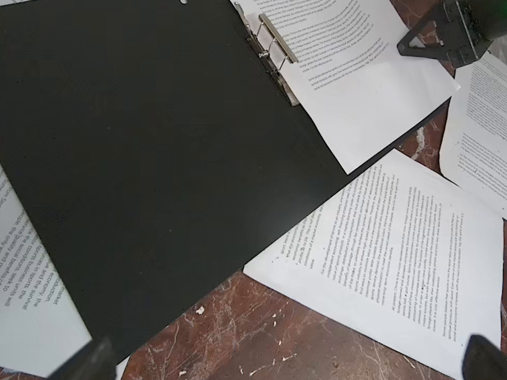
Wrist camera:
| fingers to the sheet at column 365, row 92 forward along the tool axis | 15.1 in. |
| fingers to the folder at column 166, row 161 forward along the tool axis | 8.9 in. |
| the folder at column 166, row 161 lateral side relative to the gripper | Left. |
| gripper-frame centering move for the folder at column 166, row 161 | Left 4.3 in; down 2.5 in. |
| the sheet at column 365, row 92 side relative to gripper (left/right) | Right. |
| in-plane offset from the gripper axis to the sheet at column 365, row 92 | Right 4.1 in; down 2.0 in. |
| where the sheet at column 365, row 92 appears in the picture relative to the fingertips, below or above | Above. |
